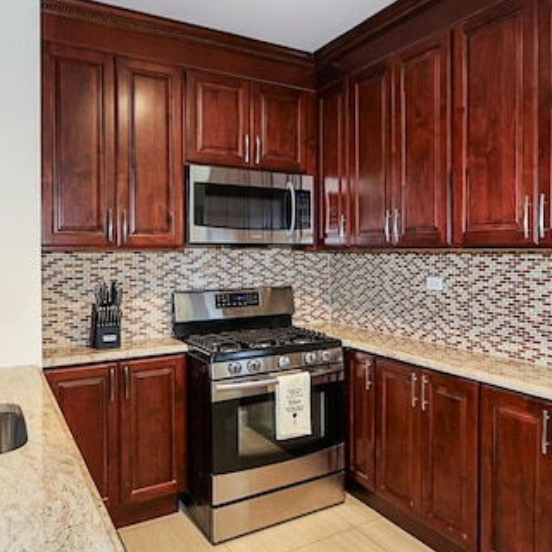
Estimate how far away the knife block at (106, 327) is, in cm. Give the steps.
Endpoints: (106, 305), (106, 348)
Actual size ≈ 22.6 cm
Size in the image = 348 - 305 = 43 px
Focal length ≈ 560 px
Depth = focal length × actual size / size in the image = 560 × 22.6 / 43 = 294.3 cm
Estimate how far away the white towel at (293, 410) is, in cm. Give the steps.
Endpoints: (292, 372), (293, 439)
Actual size ≈ 34.7 cm
Size in the image = √((293 - 292)² + (439 - 372)²) = 67 px
Depth = focal length × actual size / size in the image = 560 × 34.7 / 67 = 290.0 cm
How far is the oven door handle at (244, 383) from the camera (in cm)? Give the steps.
Endpoints: (213, 387), (276, 382)
Actual size ≈ 31.8 cm
Size in the image = √((276 - 213)² + (387 - 382)²) = 63 px
Depth = focal length × actual size / size in the image = 560 × 31.8 / 63 = 282.7 cm
